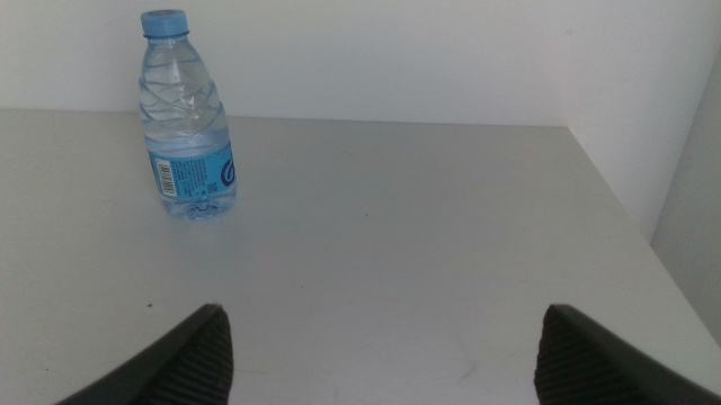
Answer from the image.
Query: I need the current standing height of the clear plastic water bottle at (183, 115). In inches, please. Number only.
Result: 6.3
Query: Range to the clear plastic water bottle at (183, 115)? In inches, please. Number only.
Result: 15.4
